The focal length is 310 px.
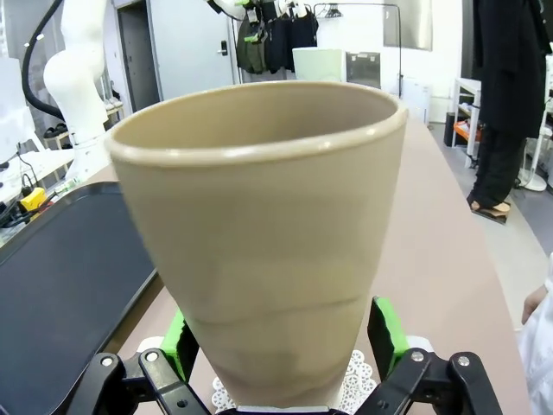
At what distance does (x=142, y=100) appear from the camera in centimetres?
455.5

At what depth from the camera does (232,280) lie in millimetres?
68

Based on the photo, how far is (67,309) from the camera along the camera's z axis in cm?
22.5

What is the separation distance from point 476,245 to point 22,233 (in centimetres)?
54.3

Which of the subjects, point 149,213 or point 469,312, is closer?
point 149,213

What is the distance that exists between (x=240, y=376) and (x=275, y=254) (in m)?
0.062

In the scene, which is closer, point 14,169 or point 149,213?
point 149,213

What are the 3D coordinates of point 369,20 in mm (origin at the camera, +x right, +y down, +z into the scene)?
(1016, -2235, 3023)

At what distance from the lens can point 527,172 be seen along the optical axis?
208.2 cm

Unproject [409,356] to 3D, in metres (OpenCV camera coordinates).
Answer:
(0.042, 0.046, 0.090)

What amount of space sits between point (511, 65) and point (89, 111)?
187.6 centimetres

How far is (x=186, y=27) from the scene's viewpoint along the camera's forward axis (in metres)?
3.378

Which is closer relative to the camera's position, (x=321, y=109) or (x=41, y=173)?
(x=321, y=109)

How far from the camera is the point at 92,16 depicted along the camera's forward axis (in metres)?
0.517

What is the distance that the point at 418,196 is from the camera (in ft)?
1.137

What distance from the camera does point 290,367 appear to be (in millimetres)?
91

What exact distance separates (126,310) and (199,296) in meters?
0.180

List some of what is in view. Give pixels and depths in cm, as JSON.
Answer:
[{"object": "coaster", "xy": [363, 380], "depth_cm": 16.6}, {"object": "brown cup", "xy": [260, 251], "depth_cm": 6.2}]
